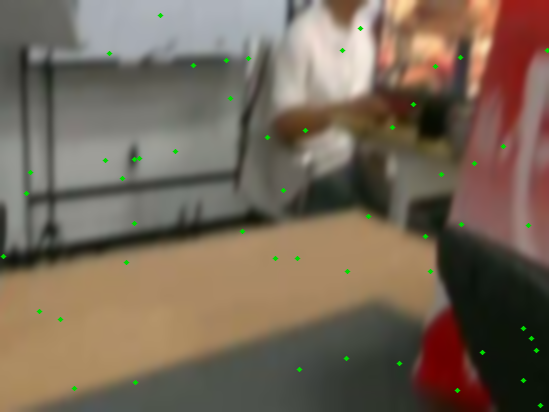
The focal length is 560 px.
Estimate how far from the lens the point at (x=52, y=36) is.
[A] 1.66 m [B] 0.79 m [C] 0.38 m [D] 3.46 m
A
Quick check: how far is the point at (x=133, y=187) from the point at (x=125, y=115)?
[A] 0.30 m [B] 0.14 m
A
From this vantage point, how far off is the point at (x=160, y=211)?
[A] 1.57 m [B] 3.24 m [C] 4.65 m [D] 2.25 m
B
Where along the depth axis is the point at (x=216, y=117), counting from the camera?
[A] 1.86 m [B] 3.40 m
B
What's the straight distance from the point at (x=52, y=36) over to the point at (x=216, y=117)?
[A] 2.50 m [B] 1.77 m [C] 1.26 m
B
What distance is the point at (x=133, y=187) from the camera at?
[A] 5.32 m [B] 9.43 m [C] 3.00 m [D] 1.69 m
C
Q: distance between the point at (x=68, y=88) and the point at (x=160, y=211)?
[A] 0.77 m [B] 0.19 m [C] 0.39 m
A
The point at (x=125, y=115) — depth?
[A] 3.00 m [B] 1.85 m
A
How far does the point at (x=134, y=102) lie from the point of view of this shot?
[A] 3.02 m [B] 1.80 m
A
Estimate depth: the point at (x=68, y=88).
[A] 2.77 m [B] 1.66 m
A
